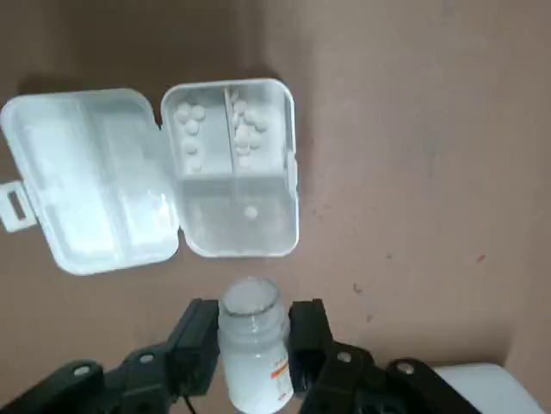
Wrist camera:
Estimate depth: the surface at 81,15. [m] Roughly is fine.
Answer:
About 0.18 metres.
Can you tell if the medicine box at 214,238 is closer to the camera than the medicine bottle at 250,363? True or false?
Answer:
False
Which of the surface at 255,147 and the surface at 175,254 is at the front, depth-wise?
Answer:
The surface at 255,147 sits closer.
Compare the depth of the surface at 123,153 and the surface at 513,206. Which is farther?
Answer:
The surface at 513,206 is farther.
